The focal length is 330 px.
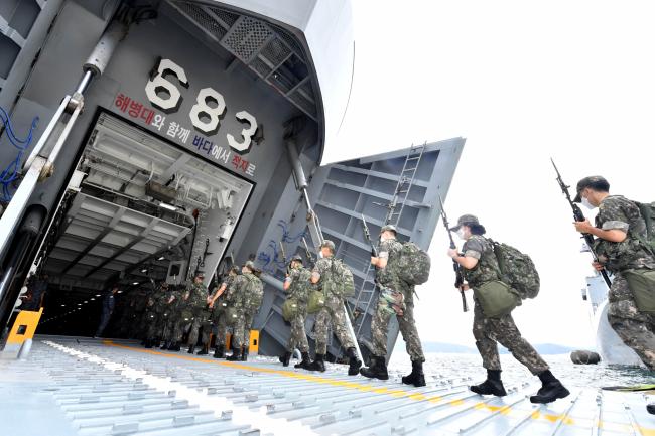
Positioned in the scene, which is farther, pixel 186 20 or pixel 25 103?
pixel 186 20

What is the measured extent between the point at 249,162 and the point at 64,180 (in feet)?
10.3

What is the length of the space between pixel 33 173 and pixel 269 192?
4300 millimetres

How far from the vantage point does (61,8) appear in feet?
14.8

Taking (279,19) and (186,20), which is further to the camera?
(186,20)

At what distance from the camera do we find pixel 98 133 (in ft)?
18.8

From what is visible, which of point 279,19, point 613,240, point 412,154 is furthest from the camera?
point 412,154

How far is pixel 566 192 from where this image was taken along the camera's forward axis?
331cm

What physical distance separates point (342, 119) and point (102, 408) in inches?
235

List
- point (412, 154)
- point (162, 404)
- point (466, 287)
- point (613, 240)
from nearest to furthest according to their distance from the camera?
point (162, 404)
point (613, 240)
point (466, 287)
point (412, 154)

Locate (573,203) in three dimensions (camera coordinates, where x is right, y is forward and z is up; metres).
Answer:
(2.32, 3.06, 0.13)

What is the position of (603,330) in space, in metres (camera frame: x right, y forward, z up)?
(11.28, 13.32, -4.62)

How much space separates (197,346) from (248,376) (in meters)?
6.31

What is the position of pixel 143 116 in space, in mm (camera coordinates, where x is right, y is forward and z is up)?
(-3099, 5484, 1715)

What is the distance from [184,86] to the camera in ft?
19.0

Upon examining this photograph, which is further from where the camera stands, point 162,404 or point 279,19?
point 279,19

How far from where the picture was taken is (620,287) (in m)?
2.32

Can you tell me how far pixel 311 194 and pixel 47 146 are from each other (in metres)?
4.76

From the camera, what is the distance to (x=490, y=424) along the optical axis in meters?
1.79

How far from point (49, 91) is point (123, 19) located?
1.51 m

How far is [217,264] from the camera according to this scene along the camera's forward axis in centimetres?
744

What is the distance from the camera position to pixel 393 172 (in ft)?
22.2

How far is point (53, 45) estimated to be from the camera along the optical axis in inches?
181
